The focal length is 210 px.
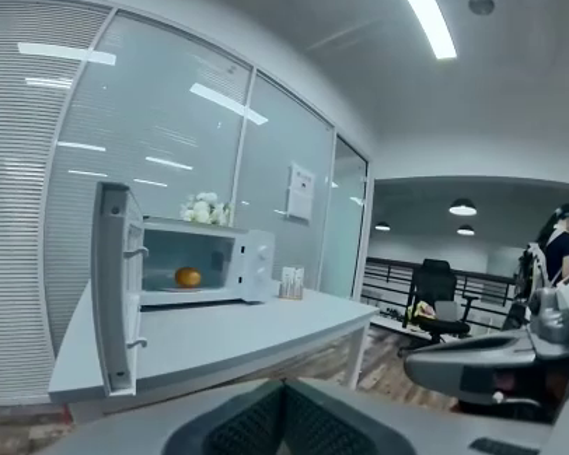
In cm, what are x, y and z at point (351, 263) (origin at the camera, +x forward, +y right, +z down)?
(270.1, 88.3, 46.0)

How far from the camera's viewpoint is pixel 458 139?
221.9 centimetres

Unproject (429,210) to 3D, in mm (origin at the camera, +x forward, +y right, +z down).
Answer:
(3874, 2898, -452)

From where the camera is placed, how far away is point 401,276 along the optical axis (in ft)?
11.79

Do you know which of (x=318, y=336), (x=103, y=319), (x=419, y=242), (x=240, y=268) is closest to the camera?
(x=103, y=319)

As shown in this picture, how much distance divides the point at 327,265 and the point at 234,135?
1.59 meters

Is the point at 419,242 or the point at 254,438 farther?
the point at 419,242

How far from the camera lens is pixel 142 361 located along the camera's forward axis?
0.822ft

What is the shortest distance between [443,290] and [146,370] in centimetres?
267.9

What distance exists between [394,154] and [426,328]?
2.31 meters

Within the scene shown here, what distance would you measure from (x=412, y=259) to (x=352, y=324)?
4.06m

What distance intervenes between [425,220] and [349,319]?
422.2 centimetres

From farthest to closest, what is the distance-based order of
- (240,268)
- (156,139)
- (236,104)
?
(236,104)
(156,139)
(240,268)

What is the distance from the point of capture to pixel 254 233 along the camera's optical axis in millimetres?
692

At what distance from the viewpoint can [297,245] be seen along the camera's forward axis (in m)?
1.91

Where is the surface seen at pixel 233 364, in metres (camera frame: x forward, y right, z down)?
(0.327, -0.096, 0.249)

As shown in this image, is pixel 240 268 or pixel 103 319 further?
pixel 240 268

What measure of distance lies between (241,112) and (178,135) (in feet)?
1.71

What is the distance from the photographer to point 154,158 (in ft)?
3.61

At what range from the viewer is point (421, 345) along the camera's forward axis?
1.81 m

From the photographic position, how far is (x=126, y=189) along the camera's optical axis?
0.20 meters

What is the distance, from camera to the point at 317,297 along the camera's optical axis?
90.7cm

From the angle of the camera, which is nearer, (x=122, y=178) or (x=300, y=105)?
(x=122, y=178)
